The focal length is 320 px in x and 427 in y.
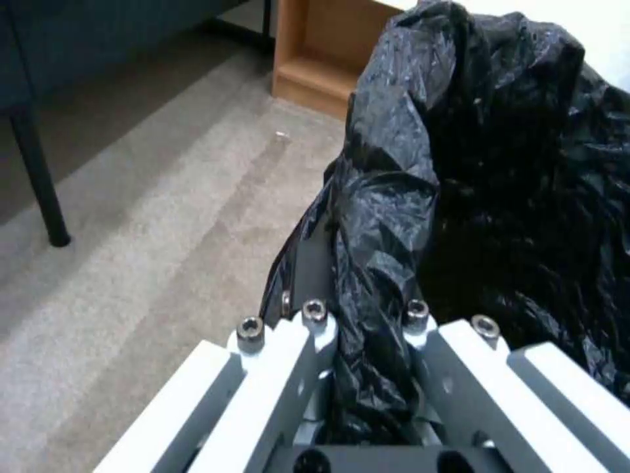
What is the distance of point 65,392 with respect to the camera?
0.392m

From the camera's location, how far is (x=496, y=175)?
0.615ft

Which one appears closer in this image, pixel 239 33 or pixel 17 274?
pixel 17 274

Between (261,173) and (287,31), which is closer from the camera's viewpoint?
(261,173)

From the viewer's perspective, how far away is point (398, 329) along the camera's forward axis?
0.295 ft

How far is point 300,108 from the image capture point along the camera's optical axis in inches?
40.75

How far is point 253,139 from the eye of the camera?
860 mm

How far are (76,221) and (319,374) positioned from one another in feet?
2.110

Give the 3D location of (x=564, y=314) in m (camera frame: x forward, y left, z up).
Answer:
(0.202, -0.160, -0.038)

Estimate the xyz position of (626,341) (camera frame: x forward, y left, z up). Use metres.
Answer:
(0.182, -0.179, -0.045)

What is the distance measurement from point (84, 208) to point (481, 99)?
66.9 centimetres

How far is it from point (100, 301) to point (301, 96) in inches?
29.57

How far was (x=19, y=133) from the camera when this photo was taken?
438 mm

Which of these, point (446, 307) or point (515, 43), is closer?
point (515, 43)

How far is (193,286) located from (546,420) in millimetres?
527

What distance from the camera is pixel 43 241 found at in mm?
528

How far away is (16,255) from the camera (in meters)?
0.502
